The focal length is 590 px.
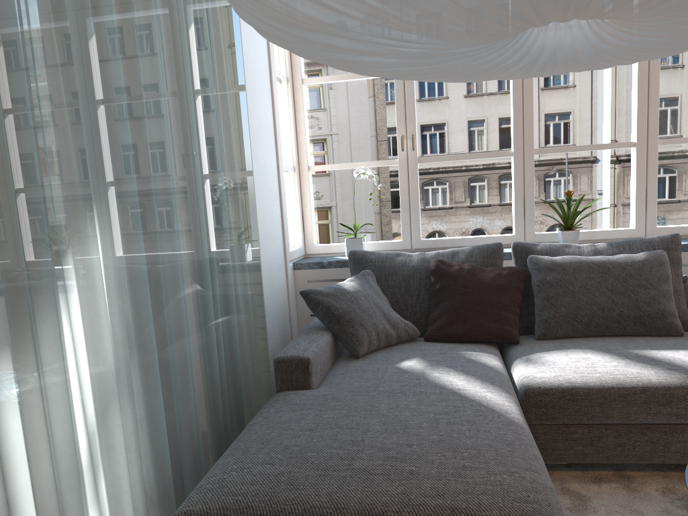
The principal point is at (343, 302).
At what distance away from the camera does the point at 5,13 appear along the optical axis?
4.09 ft

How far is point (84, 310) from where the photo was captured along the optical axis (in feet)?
4.87

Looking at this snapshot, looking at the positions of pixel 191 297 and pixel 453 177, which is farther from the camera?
pixel 453 177

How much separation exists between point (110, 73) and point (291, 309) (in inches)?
76.5

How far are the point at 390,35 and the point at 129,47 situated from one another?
957 mm

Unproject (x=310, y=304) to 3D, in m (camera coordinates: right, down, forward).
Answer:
(-0.16, 0.01, 2.81)

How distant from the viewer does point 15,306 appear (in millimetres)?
1247

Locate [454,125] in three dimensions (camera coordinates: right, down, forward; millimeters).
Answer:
(10573, -16968, 56836)

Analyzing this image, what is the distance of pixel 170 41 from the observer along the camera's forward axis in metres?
2.02

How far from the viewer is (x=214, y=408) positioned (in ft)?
7.50

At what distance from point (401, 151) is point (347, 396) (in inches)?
76.0

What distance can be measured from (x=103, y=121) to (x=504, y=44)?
105 centimetres

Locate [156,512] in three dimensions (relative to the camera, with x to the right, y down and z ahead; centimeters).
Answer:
(-57, 64, 181)

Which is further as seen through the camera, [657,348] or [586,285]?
[586,285]

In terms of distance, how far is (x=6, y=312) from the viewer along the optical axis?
4.00 ft

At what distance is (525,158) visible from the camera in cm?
354

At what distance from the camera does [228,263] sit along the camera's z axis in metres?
2.50

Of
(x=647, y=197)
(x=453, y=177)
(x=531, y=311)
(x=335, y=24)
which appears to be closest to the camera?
(x=335, y=24)

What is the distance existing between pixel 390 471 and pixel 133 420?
0.74 meters

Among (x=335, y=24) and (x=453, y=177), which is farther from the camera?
(x=453, y=177)

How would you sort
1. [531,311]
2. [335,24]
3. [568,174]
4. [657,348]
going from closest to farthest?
[335,24] < [657,348] < [531,311] < [568,174]

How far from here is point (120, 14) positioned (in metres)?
1.71

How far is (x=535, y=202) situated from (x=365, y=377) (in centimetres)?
5581
